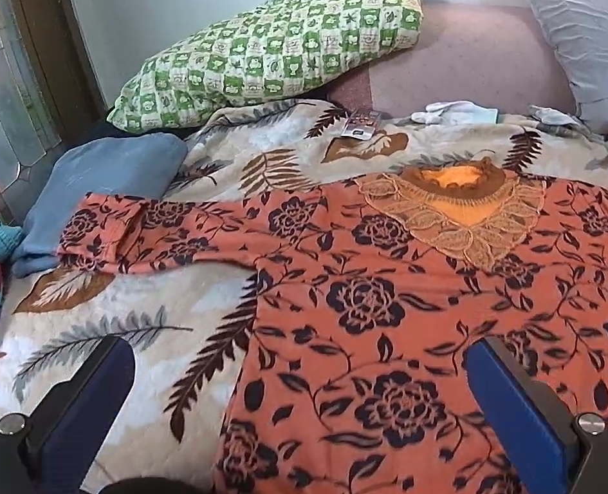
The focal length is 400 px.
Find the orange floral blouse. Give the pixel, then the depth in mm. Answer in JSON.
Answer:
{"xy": [401, 330], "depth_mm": 374}

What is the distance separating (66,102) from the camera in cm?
106.5

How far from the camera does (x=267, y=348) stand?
0.372 metres

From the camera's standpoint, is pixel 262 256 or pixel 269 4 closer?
pixel 262 256

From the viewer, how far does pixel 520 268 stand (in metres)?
0.396

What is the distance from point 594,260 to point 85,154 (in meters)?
0.854

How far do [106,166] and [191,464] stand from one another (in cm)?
53.5

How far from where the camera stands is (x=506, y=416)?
0.282 ft

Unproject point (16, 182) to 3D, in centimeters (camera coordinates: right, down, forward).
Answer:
(-84.5, -17.8, 92.5)

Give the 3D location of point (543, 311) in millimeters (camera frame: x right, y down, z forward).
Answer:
(247, 69, 350)

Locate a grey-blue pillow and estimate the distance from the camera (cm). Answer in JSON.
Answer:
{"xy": [601, 34], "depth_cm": 50.9}

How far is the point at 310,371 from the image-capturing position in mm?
351

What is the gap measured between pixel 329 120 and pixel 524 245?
0.469 m

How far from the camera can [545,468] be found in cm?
6.4

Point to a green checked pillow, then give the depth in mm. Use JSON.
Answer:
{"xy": [280, 47], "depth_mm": 686}

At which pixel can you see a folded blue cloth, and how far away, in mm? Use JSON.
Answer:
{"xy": [100, 189], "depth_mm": 593}

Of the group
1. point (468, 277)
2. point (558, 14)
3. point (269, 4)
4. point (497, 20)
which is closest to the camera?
point (468, 277)

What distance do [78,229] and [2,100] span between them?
2.459 ft

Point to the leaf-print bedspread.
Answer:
[93,330]

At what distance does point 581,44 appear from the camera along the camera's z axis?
0.525 m

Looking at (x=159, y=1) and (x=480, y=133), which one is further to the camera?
(x=159, y=1)

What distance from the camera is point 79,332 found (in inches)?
16.73
